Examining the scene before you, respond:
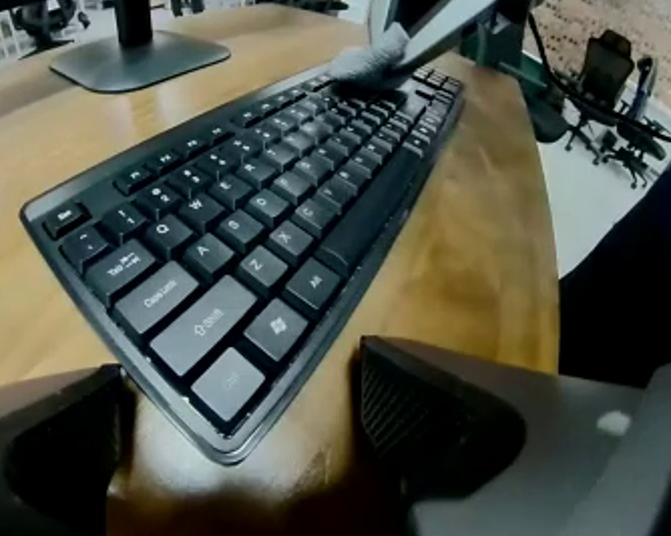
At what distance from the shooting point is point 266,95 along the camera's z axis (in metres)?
0.202

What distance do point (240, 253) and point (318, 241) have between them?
36mm

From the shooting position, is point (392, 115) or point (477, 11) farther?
point (392, 115)

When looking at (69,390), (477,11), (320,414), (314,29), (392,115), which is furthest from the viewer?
(314,29)

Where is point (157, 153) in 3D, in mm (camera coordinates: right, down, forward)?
(-92, -59, 132)

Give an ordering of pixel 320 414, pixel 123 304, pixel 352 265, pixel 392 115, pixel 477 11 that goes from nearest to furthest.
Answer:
1. pixel 123 304
2. pixel 320 414
3. pixel 352 265
4. pixel 477 11
5. pixel 392 115

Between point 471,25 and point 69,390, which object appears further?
point 471,25

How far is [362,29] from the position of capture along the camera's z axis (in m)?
0.523

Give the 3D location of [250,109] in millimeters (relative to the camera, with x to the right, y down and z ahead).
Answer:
(-54, -107, 180)

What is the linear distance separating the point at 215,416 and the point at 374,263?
0.091 m

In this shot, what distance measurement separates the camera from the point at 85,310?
86mm

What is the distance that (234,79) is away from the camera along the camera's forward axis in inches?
9.86

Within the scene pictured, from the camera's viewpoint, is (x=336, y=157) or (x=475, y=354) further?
(x=336, y=157)

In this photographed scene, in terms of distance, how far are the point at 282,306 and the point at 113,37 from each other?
43.9cm

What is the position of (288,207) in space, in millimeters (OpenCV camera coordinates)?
(-21, -28, 139)

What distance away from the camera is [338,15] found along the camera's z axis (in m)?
2.497

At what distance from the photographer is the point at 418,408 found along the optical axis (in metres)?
0.093

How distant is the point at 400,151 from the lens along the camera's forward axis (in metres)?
0.202

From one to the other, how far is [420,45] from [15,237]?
0.294m

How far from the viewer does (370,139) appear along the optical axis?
0.201 meters

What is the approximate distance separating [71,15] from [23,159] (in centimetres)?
304.6

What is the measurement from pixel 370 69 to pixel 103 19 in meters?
4.514

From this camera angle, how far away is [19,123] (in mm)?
138
